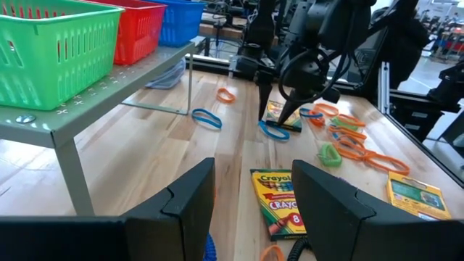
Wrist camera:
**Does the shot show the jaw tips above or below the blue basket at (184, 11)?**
Below

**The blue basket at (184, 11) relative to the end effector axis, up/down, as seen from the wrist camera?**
Up by 104 mm

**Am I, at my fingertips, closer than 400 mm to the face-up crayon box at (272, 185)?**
Yes

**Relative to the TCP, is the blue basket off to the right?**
No

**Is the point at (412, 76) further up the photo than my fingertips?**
Yes

